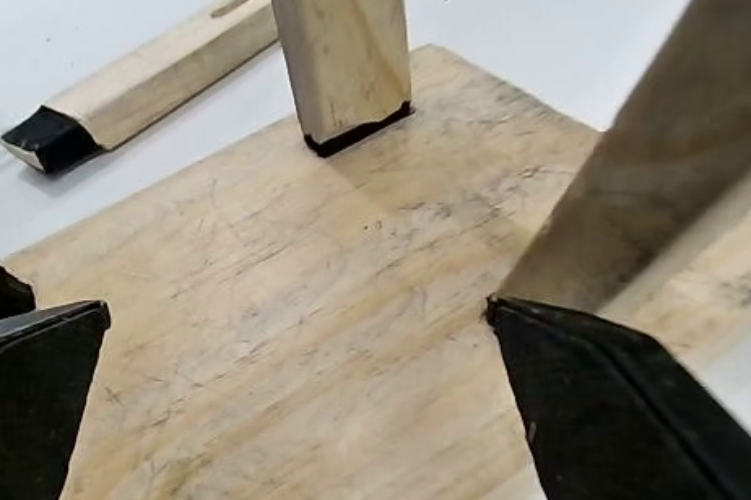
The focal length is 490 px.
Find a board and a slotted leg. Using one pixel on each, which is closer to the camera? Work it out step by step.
Board: pixel (324, 369), depth ≈ 12.3 cm
Slotted leg: pixel (153, 77), depth ≈ 22.3 cm
Comparison: 12.3 < 22.3
Answer: board
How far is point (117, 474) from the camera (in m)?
0.118
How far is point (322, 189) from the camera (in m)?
0.165
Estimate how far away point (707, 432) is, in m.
0.054
